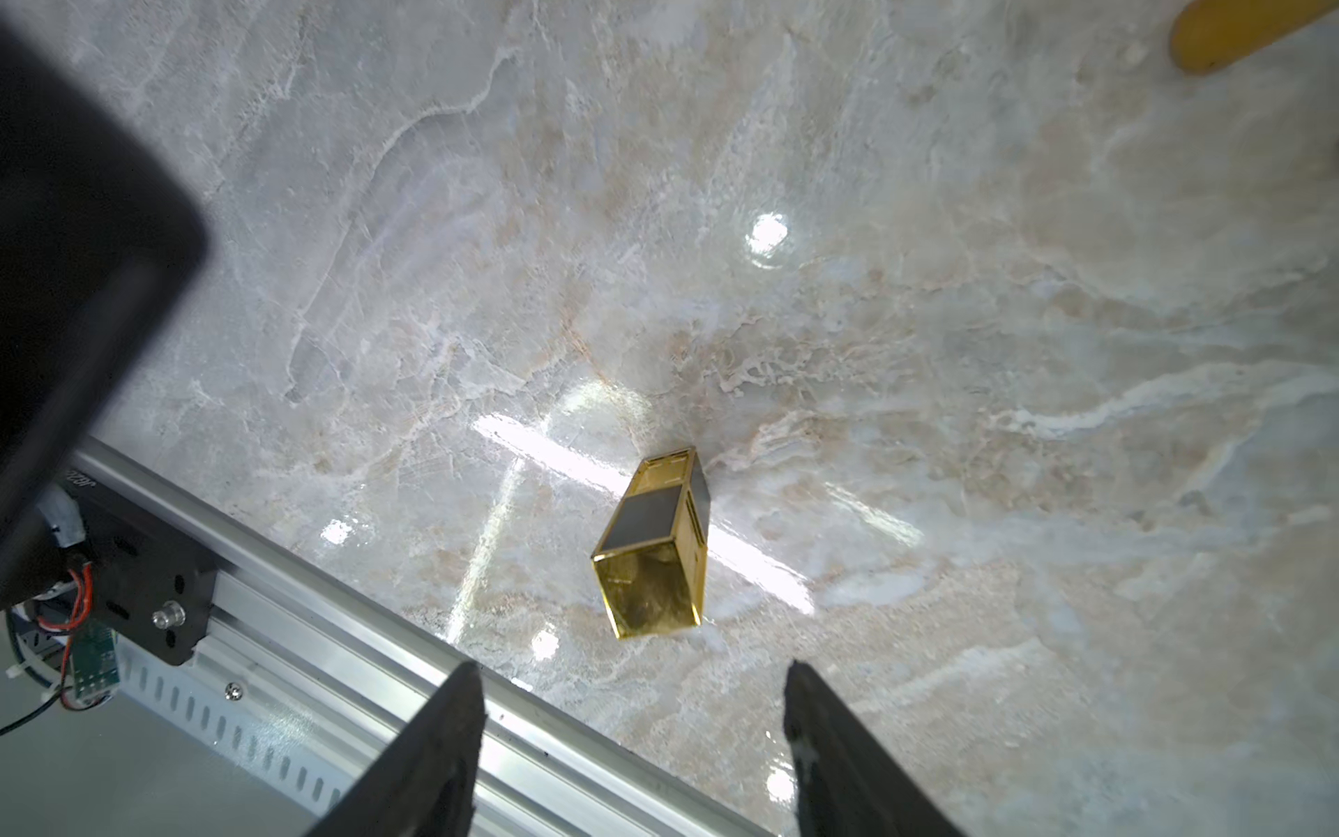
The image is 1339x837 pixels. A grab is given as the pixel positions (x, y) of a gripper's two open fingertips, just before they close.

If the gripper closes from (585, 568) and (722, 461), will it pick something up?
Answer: Yes

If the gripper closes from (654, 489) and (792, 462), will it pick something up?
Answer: No

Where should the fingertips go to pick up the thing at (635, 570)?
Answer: [[561, 562], [775, 498]]

